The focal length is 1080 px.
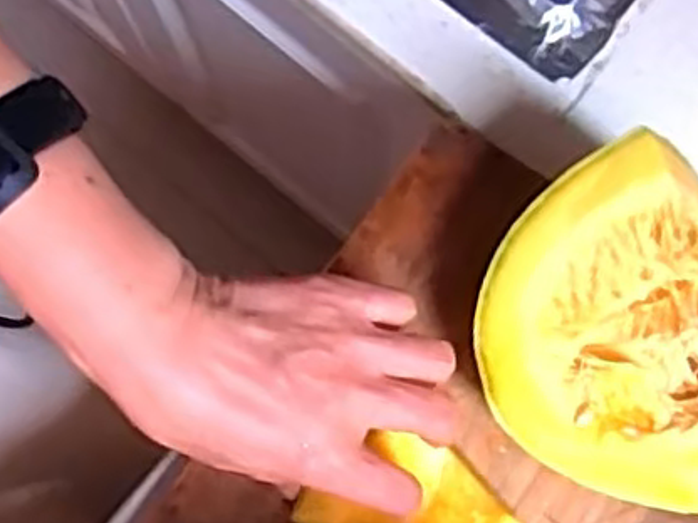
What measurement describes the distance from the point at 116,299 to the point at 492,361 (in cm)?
15.4

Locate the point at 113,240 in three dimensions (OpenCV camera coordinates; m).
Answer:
(-0.078, -0.007, 0.358)

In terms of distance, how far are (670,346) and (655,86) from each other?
15.4 cm

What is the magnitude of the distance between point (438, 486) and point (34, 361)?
251 mm

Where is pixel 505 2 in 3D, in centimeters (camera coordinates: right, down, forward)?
(7.7, -12.7, 53.1)

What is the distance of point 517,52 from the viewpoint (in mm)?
530

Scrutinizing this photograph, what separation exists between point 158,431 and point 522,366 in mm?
146

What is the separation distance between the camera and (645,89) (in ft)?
1.71

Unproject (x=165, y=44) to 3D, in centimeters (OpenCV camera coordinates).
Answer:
(-16.5, -19.5, 97.2)

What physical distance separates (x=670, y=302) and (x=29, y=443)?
0.73 metres

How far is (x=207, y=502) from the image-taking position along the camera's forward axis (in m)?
0.47

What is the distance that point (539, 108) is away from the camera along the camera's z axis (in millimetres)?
522

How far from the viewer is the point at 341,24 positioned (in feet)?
1.78

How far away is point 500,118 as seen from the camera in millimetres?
523

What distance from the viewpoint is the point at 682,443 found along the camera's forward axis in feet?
1.34

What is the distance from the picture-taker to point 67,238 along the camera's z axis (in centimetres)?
35.2

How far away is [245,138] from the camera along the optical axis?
1.07m
